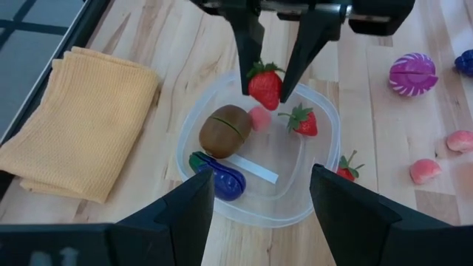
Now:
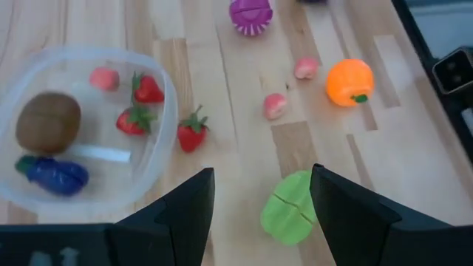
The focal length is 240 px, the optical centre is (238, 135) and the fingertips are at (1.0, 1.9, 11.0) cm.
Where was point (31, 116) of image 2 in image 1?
[216, 121]
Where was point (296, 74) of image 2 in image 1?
[449, 145]
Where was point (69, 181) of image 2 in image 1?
[234, 186]
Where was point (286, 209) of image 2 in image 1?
out of view
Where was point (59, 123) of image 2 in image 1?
[236, 131]
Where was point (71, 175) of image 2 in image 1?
[236, 181]
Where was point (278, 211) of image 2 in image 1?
out of view
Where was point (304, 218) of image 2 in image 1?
out of view
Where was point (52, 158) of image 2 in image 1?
[216, 161]
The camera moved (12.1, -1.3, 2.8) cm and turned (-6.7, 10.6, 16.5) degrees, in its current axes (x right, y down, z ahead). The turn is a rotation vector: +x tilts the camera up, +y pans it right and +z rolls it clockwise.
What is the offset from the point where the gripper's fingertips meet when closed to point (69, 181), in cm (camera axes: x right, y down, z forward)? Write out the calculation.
Match in image 1: (234, 186)
Lens distortion: small
With the camera's turn undone = (234, 186) rotated by (6.7, -10.6, -16.5) degrees = (201, 164)
Disparity in x = 201 - 69 = 132 px
Pixels from centre = 201 - 238 = -37 px
Depth = (focal length * move right - pixels from centre * move ahead) / disparity = (240 * 12.1 - (-37) * 2.8) / 132 = (2904 - (-103.6)) / 132 = 3007.6 / 132 = 22.8 cm
Right of the camera ~ -16.3 cm
Down from the camera ~ 4.4 cm
Offset = (right, down, depth) - fingertips = (-16.3, 4.4, 22.8) - (1.0, 1.9, 11.0) = (-17.3, 2.5, 11.8) cm
Between the fingers? no
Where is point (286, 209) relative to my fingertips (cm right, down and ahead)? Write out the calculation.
Match in image 1: out of view, so can't triangulate
Estimated depth ~ 22.7 cm
Right of the camera = (x - centre x) * depth / focal length = (286 - 238) * 22.7 / 240 = 4.5 cm
Down from the camera = (y - centre y) * depth / focal length = (209 - 135) * 22.7 / 240 = 7.0 cm
Offset = (right, down, depth) - fingertips = (4.5, 7.0, 22.7) - (1.0, 1.9, 11.0) = (3.5, 5.1, 11.7) cm
Between the fingers? no
